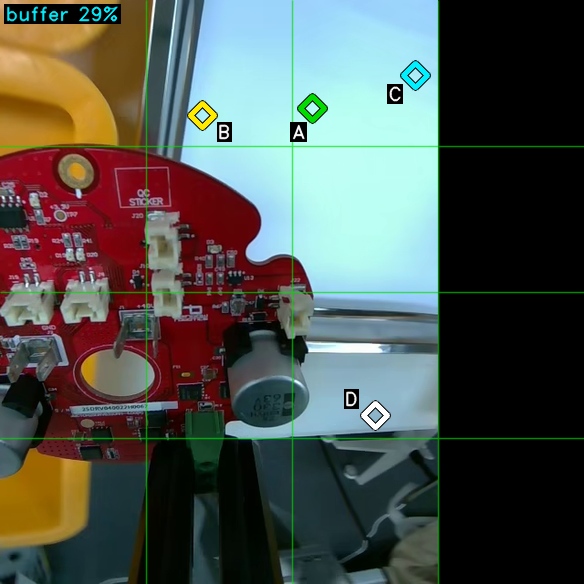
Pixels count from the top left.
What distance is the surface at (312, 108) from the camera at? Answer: about 21.3 cm
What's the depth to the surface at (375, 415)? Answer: about 39.0 cm
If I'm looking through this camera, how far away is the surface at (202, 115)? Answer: about 20.2 cm
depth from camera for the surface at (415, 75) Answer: about 21.6 cm
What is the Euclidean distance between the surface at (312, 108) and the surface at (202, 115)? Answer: about 6.7 cm
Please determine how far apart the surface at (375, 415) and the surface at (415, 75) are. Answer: about 32.8 cm
